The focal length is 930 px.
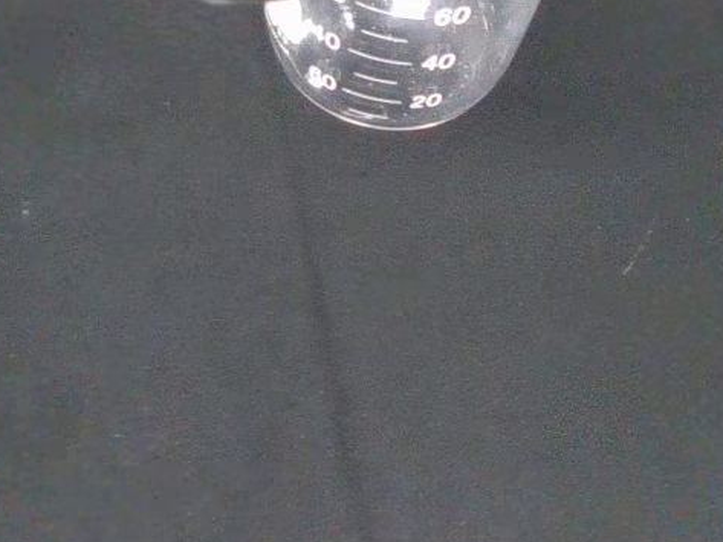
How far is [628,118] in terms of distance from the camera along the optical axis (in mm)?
328

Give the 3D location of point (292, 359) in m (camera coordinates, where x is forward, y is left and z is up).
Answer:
(0.284, 0.021, -0.027)

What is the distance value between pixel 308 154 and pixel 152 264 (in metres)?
0.06

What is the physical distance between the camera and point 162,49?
321mm

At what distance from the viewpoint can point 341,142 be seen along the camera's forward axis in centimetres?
30.9

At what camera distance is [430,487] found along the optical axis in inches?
10.75

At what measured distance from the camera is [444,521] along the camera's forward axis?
10.63 inches

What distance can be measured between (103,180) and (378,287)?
95 mm

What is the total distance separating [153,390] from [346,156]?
97 mm

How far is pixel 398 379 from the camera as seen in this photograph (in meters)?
0.28

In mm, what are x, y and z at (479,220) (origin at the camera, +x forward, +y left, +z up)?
(305, -38, 17)

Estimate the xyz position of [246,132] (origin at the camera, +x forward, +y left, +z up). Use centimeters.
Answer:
(31.1, 3.8, 4.7)

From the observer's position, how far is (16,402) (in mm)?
269

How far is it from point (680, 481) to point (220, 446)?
0.449ft

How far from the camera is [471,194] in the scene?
1.010ft

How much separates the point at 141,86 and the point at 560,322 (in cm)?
15.9

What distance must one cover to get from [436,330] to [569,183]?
71 millimetres

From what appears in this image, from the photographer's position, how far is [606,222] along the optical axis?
1.022ft
